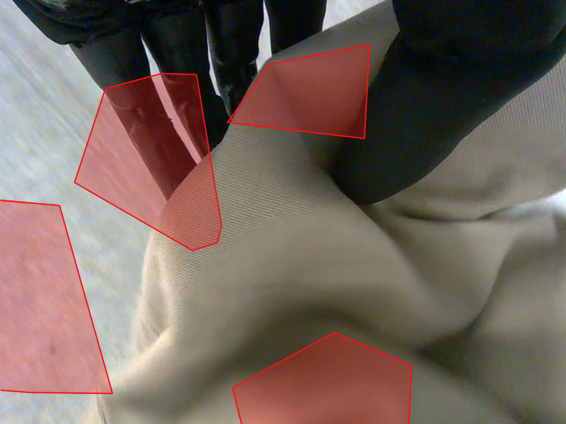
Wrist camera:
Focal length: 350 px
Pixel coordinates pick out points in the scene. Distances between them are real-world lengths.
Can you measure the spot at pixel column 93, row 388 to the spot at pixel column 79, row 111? around 369 mm
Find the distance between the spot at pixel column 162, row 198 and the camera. around 507 mm
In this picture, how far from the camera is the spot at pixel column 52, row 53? around 470 mm
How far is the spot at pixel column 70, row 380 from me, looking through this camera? around 432 mm
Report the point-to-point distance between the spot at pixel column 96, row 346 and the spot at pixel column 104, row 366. around 28 mm
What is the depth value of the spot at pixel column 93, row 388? around 442 mm
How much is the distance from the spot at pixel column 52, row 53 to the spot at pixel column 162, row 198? around 244 mm
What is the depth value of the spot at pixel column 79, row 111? around 475 mm
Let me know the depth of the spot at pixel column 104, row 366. around 450 mm
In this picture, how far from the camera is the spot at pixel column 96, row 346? around 449 mm
